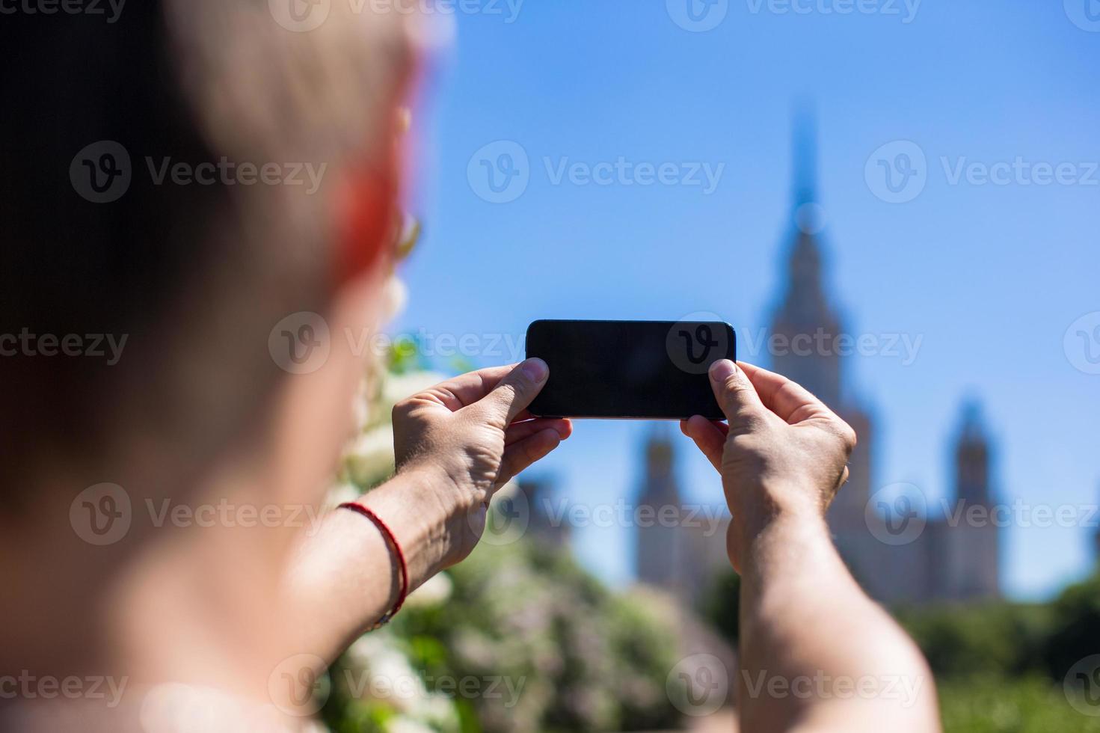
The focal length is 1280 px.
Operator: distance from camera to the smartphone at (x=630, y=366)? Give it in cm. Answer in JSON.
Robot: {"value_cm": 88.9}
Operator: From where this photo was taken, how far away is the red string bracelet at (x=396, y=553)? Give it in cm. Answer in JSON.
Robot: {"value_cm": 78.2}
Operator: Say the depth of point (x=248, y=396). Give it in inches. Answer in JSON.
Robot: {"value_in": 20.4}
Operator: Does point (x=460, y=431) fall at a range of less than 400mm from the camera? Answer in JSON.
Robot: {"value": false}
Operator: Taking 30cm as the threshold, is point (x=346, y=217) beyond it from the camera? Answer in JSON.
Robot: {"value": true}
